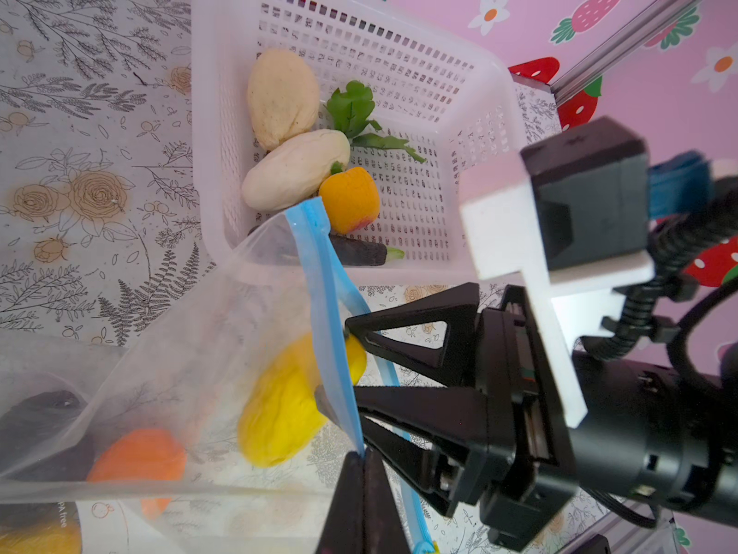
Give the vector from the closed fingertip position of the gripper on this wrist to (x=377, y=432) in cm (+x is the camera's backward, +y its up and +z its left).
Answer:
(-5.9, -1.7, -0.7)

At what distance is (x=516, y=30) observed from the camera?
21.34 inches

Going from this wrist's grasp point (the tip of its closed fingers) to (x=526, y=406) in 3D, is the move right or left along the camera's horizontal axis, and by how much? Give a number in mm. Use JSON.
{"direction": "right", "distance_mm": 64}

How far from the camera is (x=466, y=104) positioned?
42.8cm

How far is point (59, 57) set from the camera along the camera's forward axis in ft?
0.920

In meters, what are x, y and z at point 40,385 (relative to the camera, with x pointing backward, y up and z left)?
(-0.230, -0.078, 0.253)

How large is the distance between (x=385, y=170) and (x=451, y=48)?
0.467ft

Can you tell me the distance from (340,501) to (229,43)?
341 mm

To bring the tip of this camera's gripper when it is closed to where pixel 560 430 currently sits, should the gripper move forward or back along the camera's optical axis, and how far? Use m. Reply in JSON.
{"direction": "forward", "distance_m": 0.019}

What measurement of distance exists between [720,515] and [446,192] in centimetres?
39.2

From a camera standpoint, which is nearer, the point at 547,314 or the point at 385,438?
the point at 547,314

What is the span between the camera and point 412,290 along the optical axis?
1.309 feet

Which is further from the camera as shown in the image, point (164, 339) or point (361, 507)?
point (164, 339)

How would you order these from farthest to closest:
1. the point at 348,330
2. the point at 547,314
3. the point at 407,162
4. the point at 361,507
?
the point at 407,162 → the point at 348,330 → the point at 547,314 → the point at 361,507

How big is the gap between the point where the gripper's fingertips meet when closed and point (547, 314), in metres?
0.074

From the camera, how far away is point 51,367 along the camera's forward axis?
23.5cm

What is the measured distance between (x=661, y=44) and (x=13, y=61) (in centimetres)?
87.3

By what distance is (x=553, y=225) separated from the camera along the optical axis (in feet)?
0.286

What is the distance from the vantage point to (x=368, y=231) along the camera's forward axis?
0.383 meters

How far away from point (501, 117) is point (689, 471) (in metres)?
0.372

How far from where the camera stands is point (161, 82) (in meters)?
0.314

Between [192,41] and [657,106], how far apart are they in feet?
2.368

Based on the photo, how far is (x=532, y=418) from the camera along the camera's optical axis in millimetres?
116

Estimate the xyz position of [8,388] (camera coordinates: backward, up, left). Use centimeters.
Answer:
(-22.2, -7.7, 26.9)

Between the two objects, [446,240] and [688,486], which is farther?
[446,240]

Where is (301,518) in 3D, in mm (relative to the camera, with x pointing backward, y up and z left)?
(-291, -220, 65)

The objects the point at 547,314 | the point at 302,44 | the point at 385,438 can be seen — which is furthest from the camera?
the point at 302,44
